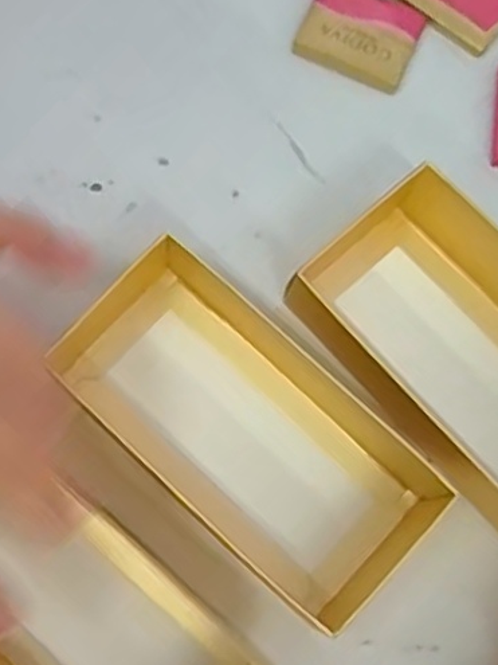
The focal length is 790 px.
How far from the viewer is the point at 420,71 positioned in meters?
0.295

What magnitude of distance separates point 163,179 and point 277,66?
5.9 cm

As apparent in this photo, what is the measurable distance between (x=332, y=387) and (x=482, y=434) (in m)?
0.052

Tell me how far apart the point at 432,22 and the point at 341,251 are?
9.4cm

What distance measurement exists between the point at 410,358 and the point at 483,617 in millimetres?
85

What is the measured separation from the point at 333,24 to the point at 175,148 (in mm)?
72

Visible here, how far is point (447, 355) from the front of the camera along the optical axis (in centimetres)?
27.4

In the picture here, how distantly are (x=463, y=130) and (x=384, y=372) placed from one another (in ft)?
0.297

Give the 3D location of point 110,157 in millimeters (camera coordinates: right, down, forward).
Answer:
(-48, -59, 274)

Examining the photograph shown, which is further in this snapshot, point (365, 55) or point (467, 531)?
point (365, 55)

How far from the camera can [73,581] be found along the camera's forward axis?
21.8 centimetres

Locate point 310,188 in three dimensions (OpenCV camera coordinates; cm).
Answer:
(2.1, -4.9, 28.3)

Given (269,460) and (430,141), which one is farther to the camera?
(430,141)

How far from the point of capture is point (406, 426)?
26.4 cm

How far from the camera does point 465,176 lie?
29.0 centimetres

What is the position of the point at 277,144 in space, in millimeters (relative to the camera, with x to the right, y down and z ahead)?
(9, -65, 284)

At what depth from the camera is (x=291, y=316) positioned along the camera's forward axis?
26.6 cm

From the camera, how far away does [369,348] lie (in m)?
0.273

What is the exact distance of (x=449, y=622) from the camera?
0.248 metres

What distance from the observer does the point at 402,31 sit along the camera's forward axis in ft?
0.974
